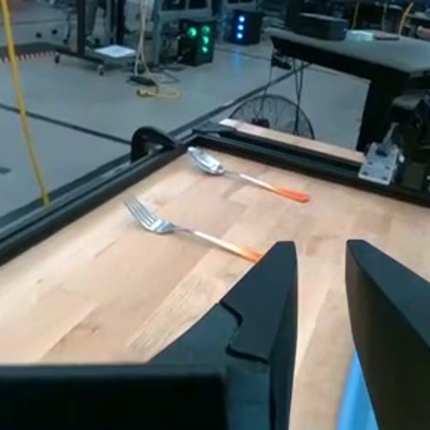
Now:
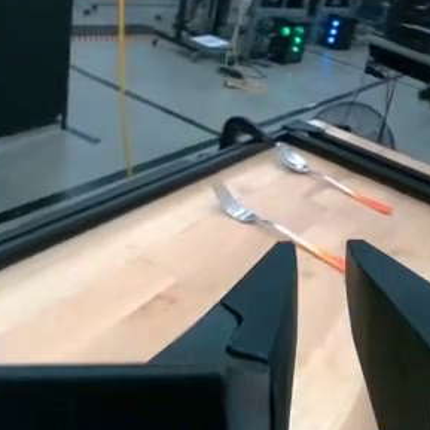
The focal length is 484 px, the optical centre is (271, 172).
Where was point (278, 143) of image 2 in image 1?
[191, 148]
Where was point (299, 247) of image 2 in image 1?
[221, 250]
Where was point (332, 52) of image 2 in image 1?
[242, 48]
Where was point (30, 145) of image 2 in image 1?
out of view
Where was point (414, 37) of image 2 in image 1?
[313, 26]
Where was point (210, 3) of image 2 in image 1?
[110, 13]
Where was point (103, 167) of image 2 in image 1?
[18, 197]
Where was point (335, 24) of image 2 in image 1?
[241, 20]
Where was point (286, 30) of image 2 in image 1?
[193, 31]
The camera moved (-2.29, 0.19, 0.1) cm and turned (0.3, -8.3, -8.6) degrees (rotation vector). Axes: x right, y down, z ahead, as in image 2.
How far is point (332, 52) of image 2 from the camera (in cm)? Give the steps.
Match in image 1: (242, 48)
Lens distortion: small
With the camera's turn undone = (242, 48) rotated by (-0.3, 8.3, 8.6) degrees = (331, 52)
Shift in x = 331 − 332 = -1 px, too small to triangulate
Depth by eye ≈ 622.2 cm
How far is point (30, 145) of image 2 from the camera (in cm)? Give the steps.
Match in image 1: out of view, so can't triangulate
Depth by eye ≈ 265.3 cm
